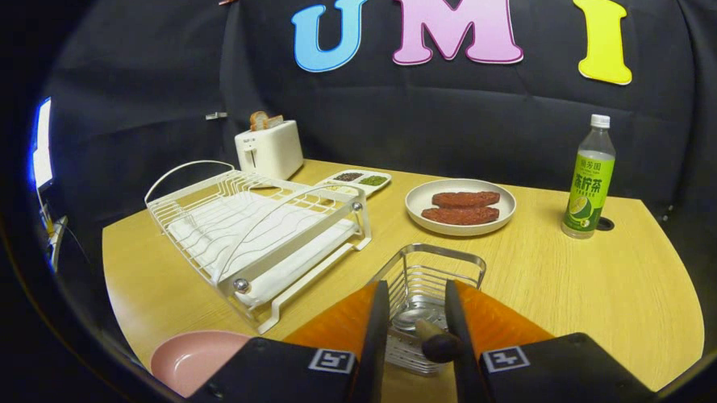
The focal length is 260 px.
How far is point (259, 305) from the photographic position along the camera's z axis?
0.950 feet

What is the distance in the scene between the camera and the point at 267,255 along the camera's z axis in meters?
0.256

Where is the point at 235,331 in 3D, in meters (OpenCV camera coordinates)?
(-0.159, 0.178, 0.253)

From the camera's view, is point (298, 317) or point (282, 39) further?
point (282, 39)

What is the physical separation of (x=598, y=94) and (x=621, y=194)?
0.314 m

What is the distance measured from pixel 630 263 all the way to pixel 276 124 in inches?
33.04

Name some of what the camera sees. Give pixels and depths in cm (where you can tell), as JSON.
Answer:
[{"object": "wooden table", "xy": [606, 287], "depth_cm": 19.5}, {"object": "pink plate", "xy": [193, 360]}, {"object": "green drink bottle", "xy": [589, 182], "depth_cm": 25.7}, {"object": "white toaster", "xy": [269, 149], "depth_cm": 61.1}, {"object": "white dish rack", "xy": [260, 231]}, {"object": "wire basket", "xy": [425, 276]}]

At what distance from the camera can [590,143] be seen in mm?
246

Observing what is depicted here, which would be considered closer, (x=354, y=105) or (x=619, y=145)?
(x=619, y=145)

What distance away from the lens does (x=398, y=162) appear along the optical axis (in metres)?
0.728

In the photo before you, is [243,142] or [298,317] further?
[243,142]

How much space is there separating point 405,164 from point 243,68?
0.845 metres

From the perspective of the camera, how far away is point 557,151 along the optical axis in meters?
0.484

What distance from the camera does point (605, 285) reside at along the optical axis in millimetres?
199

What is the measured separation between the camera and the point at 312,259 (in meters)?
0.336

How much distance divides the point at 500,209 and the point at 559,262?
0.162 meters

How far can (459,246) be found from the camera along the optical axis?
1.167 feet

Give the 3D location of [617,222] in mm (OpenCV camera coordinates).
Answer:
(434, 58, 288)
